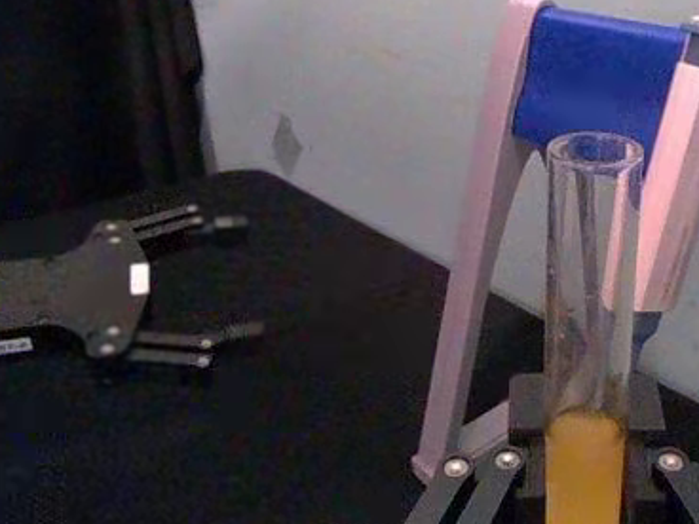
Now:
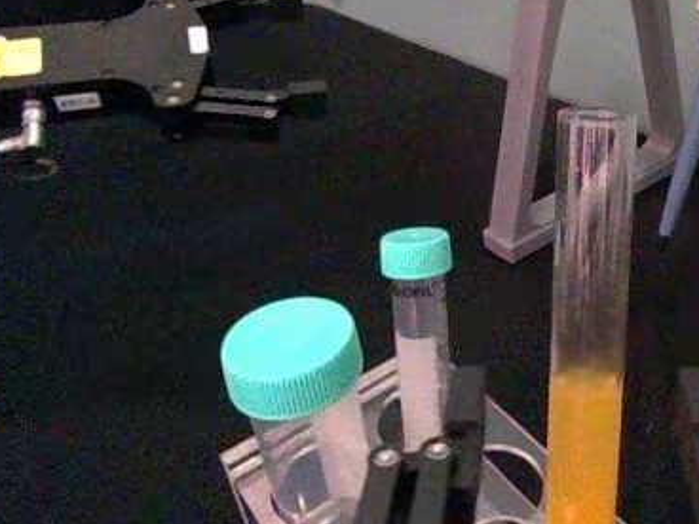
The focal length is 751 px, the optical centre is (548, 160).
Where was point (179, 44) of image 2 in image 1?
[120, 284]
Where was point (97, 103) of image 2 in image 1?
[29, 347]
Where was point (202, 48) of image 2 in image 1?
[142, 288]
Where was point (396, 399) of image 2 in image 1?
out of view
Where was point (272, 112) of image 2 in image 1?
[206, 359]
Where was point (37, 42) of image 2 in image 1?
out of view
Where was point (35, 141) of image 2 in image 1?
out of view
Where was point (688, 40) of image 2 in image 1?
hidden
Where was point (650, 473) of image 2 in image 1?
out of view
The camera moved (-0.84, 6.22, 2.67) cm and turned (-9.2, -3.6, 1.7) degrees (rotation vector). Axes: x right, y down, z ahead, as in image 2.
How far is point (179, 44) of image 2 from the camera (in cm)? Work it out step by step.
Same point in image 1: (120, 284)
Lens distortion: small
Without the rotation = (120, 284) rotated by (9.2, 3.6, -1.7) degrees = (188, 172)
Shift in y = 172 − 44 = 128 px
Pixels from centre = 172 − 160 = 12 px
Depth = (focal length × move down − pixels from centre × move ahead) ÷ shift = (751 × 6.22 − 12 × 2.67) ÷ 128 = (4671.22 − 32.04) ÷ 128 = 4639.18 ÷ 128 = 36.2 cm
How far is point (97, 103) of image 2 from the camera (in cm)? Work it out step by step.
Same point in image 1: (29, 347)
Lens distortion: small
Without the rotation = (29, 347) rotated by (9.2, 3.6, -1.7) degrees = (112, 232)
Shift in y = 232 − 103 = 129 px
Pixels from centre = 232 − 160 = 72 px
Depth = (focal length × move down − pixels from centre × move ahead) ÷ shift = (751 × 6.22 − 72 × 2.67) ÷ 129 = (4671.22 − 192.24) ÷ 129 = 4478.98 ÷ 129 = 34.7 cm
